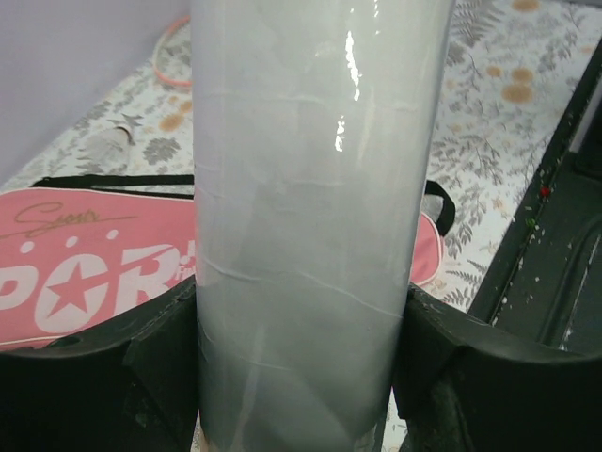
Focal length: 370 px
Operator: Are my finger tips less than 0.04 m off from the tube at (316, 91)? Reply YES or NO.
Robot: NO.
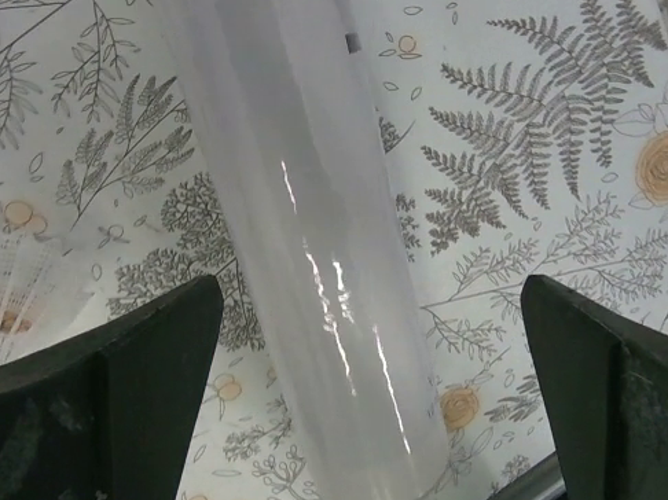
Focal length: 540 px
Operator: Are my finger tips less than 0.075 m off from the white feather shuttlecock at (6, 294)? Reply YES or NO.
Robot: NO.
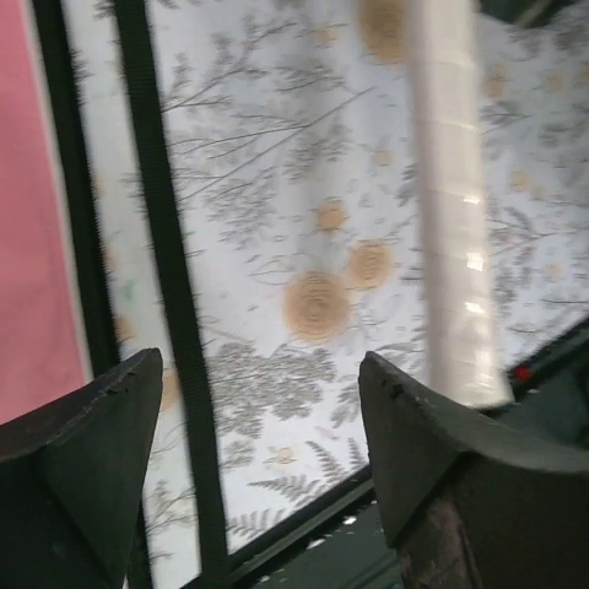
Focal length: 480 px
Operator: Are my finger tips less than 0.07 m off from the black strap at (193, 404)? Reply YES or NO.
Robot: NO.
